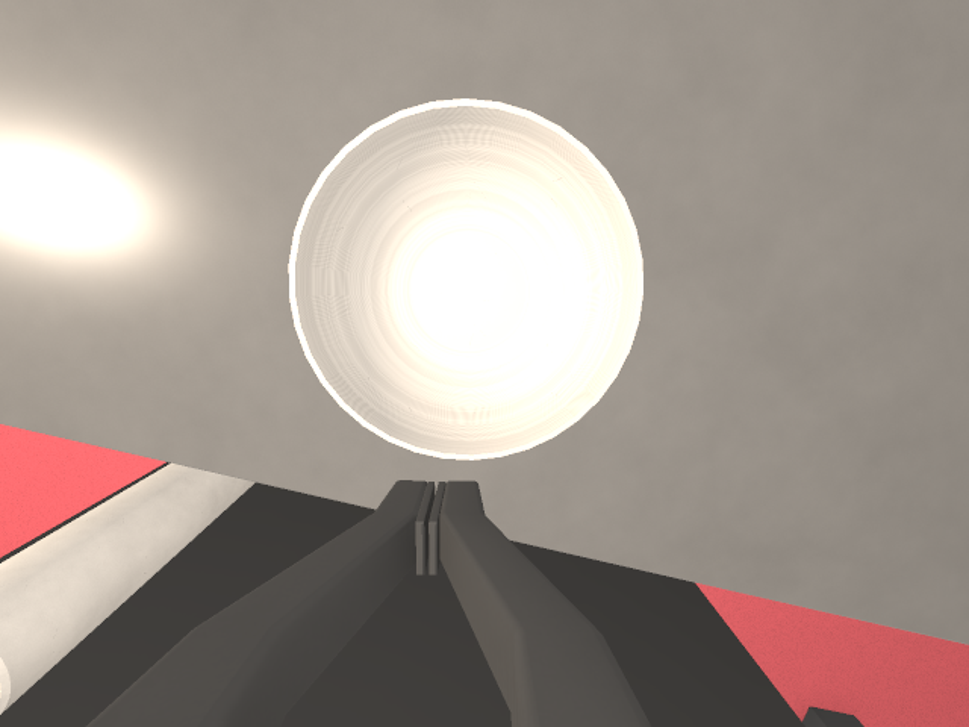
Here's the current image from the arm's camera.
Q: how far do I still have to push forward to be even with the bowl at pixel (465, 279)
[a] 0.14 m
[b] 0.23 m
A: [a] 0.14 m
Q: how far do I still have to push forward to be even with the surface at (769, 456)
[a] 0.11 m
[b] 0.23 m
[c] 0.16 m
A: [c] 0.16 m
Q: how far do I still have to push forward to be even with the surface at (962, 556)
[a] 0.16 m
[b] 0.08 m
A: [a] 0.16 m
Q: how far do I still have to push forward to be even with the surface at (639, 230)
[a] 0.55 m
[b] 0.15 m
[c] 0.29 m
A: [b] 0.15 m
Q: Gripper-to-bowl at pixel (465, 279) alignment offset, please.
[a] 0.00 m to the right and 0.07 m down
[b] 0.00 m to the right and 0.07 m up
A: [b] 0.00 m to the right and 0.07 m up
